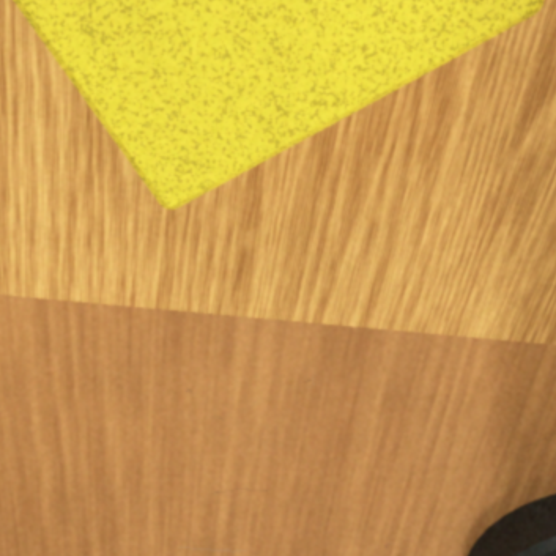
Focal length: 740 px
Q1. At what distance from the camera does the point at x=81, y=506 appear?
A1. Roughly 29.2 centimetres.

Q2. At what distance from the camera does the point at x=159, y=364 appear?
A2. Roughly 25.5 centimetres.

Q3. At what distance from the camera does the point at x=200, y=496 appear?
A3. Roughly 29.4 centimetres.

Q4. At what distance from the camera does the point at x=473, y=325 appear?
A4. Roughly 25.6 centimetres.

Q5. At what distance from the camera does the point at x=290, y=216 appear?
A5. Roughly 22.7 centimetres.

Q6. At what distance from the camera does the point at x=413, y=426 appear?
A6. Roughly 28.1 centimetres.

